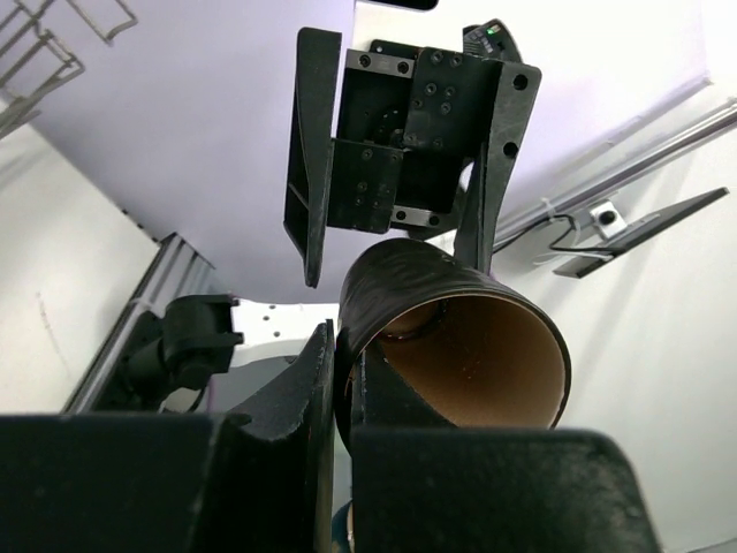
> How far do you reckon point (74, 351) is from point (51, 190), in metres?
0.223 metres.
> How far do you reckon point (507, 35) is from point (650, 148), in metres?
0.548 metres.
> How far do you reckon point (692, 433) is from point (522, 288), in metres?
0.838 metres.
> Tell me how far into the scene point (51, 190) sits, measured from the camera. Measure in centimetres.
56.3 centimetres.
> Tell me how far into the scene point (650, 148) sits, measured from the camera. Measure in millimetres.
704 millimetres.
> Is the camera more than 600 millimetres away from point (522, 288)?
Yep.
